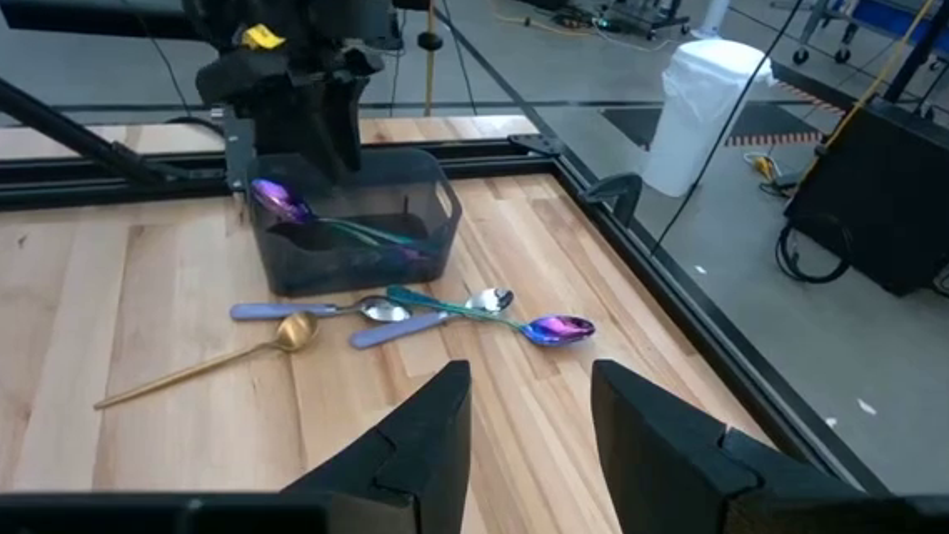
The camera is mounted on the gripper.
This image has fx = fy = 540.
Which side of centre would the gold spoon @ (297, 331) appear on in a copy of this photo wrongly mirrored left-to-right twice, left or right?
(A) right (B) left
(B) left
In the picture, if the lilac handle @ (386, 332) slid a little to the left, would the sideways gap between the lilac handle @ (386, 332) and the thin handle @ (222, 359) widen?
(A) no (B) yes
(A) no
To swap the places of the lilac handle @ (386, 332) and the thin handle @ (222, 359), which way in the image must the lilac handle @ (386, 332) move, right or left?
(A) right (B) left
(B) left
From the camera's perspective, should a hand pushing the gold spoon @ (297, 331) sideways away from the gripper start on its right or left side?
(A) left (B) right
(B) right
